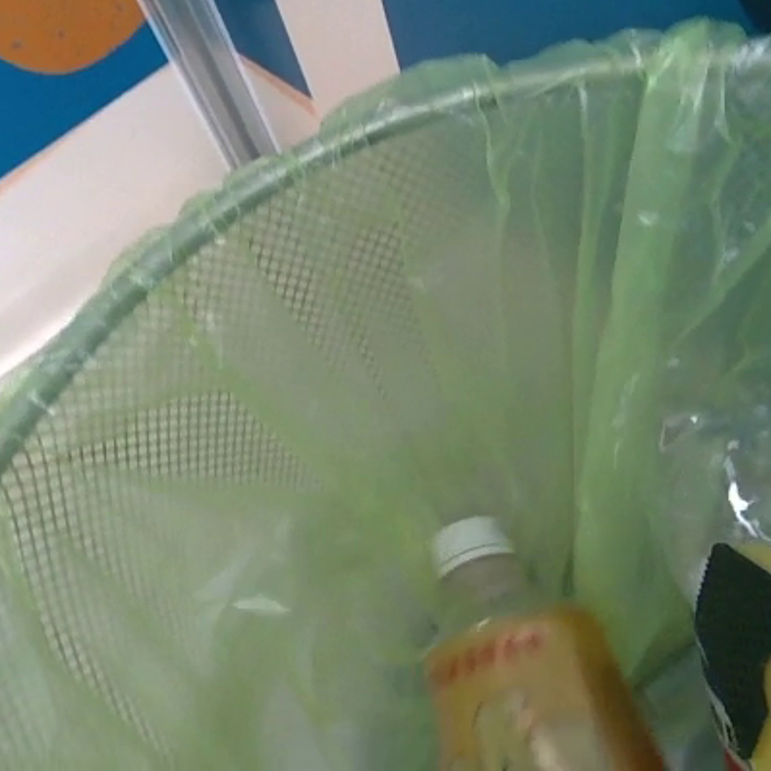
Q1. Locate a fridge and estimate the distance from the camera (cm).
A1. no fridge in this image

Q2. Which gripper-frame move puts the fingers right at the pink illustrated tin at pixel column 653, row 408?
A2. not in this picture

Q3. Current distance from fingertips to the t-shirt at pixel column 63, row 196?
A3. no t-shirt visible

